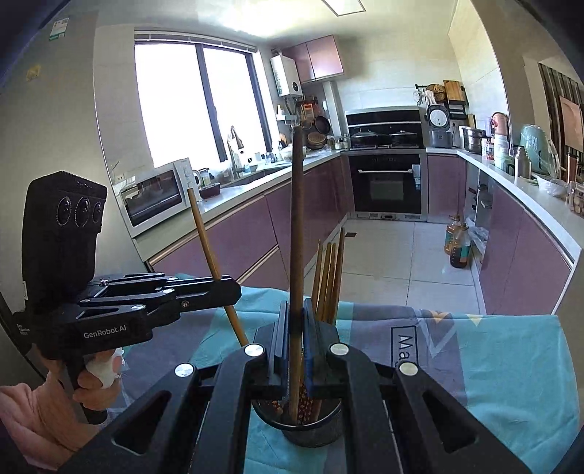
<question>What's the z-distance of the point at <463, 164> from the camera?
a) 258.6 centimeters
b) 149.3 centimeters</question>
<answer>b</answer>
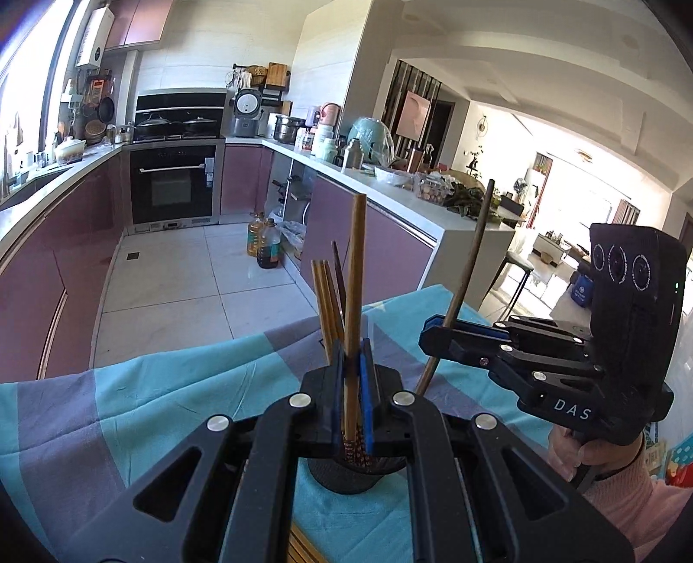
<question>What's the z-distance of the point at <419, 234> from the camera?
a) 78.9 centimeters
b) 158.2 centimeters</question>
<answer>a</answer>
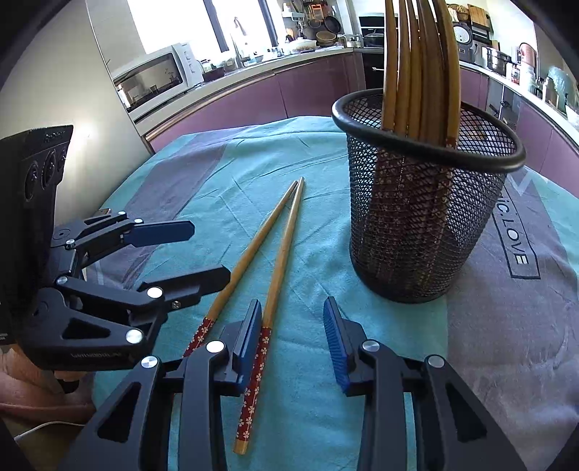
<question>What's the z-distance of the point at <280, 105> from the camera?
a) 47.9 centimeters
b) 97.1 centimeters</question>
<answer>b</answer>
